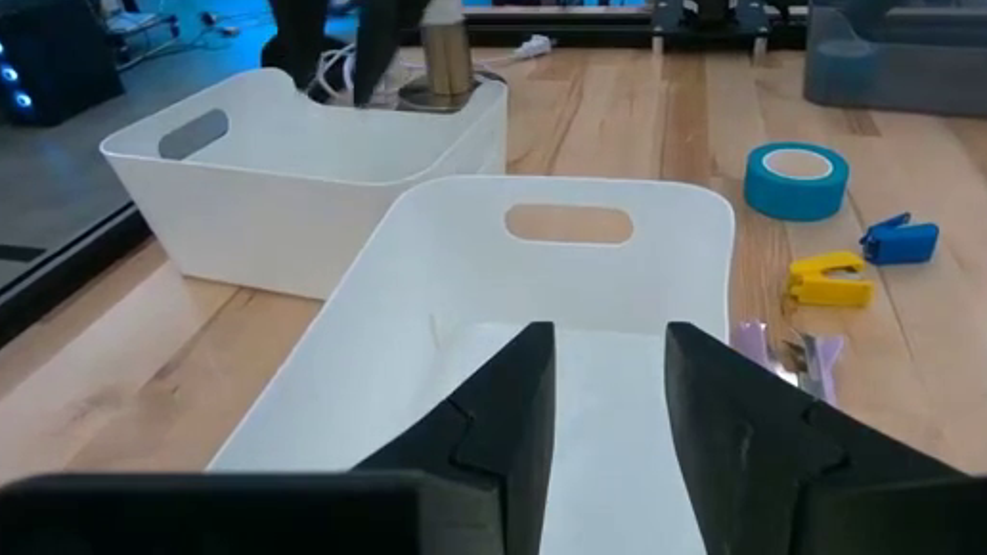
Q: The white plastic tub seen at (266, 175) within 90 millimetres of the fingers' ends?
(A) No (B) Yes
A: A
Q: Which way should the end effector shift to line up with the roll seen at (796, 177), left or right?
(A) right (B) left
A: A
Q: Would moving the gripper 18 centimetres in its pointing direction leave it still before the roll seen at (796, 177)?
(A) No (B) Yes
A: B
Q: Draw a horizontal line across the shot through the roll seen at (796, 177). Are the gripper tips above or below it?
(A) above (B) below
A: B
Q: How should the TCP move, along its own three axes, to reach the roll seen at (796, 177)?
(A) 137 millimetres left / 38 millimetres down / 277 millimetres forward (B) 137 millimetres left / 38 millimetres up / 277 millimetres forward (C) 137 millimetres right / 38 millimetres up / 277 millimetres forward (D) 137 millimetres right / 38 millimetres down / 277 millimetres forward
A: D
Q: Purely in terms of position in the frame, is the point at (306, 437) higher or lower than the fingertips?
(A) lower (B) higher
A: A
